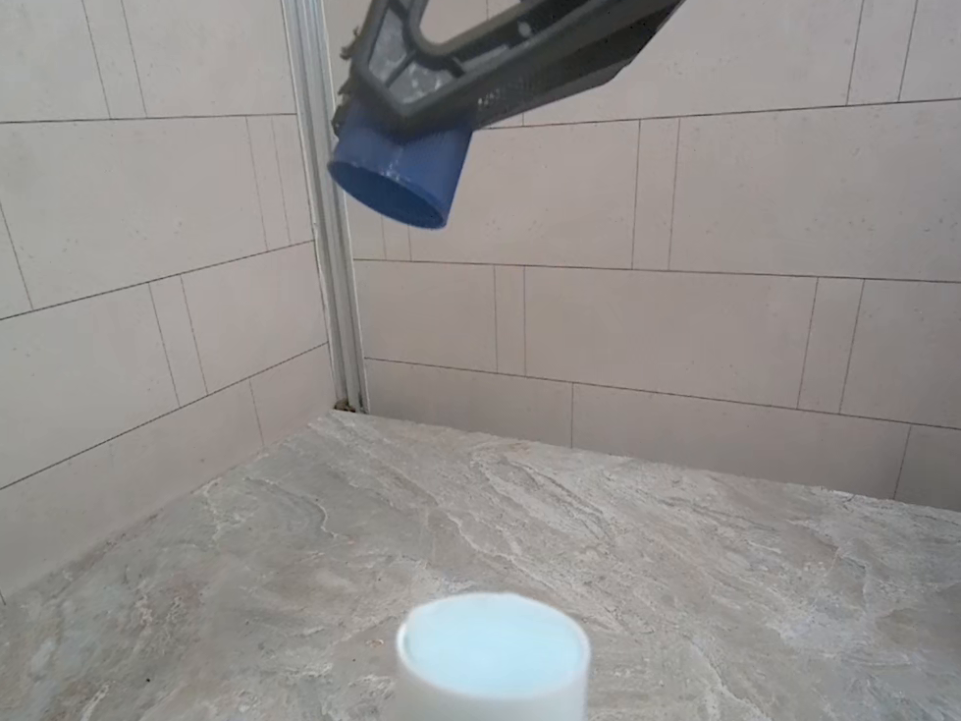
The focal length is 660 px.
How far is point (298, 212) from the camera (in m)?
0.790
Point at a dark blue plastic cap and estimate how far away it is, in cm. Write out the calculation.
Position in the image: (397, 177)
Endpoints: (333, 143), (458, 181)
Size in the image = √((458 - 333)² + (181 - 143)²) = 131 px
True size ≈ 2.7 cm
Depth = focal length × true size / size in the image = 660 × 2.7 / 131 = 13.6 cm
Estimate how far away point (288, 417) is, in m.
0.827
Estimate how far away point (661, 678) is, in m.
0.417
